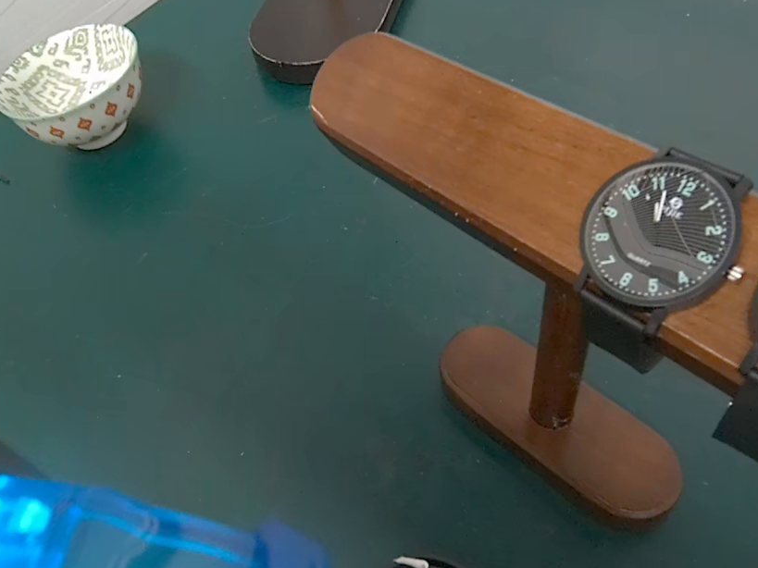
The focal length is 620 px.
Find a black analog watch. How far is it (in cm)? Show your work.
Location: (665, 217)
Edges: (598, 191), (705, 296)
Apparent size = sqrt((705 - 598)**2 + (296 - 191)**2) = 150 px
True size ~ 4.0 cm
Distance from the camera = focal length * true size / apparent size = 620 * 4.0 / 150 = 16.5 cm
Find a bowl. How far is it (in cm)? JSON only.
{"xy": [79, 117], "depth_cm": 46.9}
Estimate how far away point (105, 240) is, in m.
0.464
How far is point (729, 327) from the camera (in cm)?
16.4
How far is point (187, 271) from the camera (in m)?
0.430
